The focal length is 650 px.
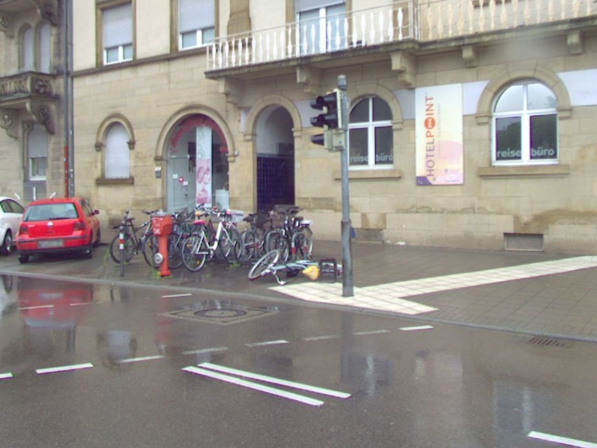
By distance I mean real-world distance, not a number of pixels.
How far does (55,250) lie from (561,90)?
11303mm

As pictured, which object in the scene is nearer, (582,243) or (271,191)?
(582,243)

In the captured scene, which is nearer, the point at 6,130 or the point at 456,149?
the point at 456,149

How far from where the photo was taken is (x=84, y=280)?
1229cm

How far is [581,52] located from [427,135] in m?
3.53

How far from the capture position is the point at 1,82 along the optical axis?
896 inches

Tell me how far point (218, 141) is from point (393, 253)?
29.7 feet

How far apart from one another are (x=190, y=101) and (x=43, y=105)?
261 inches

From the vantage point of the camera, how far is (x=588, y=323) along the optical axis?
1373cm

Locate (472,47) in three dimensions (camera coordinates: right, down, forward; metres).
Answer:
(3.71, -3.71, 14.32)

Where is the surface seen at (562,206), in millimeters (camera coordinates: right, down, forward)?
(5340, -364, 13891)

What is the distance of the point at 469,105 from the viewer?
14756 millimetres

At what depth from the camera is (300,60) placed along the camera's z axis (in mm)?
15956

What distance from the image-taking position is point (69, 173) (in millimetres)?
22368

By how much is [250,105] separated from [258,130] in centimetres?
71

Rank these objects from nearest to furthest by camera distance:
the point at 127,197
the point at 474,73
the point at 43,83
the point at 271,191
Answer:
the point at 474,73 < the point at 271,191 < the point at 127,197 < the point at 43,83

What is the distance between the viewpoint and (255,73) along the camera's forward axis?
55.4ft

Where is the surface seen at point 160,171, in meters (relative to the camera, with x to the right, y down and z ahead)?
(-4.29, -1.60, 19.92)

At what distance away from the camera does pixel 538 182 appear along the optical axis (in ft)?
46.3

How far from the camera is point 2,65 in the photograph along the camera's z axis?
24.4 metres

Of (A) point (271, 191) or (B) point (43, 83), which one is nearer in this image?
(A) point (271, 191)

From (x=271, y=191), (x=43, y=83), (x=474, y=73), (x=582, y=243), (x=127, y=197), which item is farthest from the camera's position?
(x=43, y=83)

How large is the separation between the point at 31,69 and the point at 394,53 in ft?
50.6
